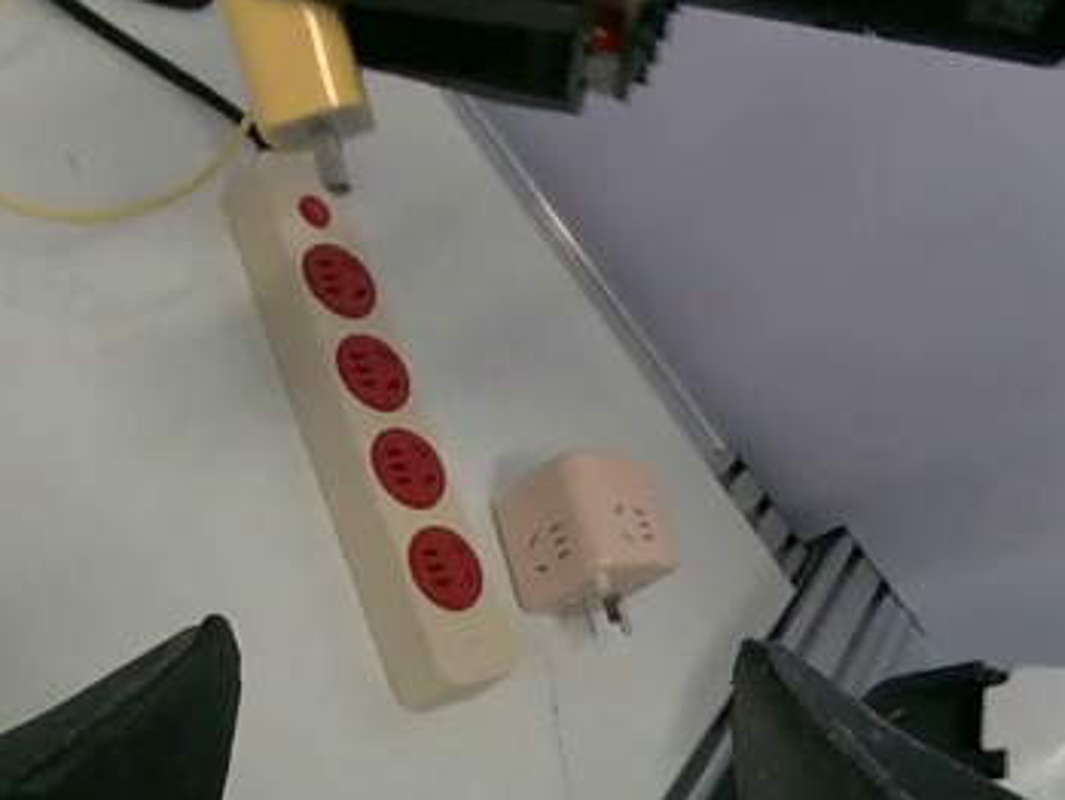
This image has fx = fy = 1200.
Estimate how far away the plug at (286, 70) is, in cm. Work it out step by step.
Real size ≈ 2.7 cm
Endpoints: (244, 81), (351, 54)
Apparent size = sqrt((351 - 244)^2 + (81 - 54)^2) = 110 px
Distance = focal length * real size / apparent size = 1200 * 2.7 / 110 = 29.5 cm
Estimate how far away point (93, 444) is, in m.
0.430
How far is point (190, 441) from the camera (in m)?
0.461
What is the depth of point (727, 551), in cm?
68.8
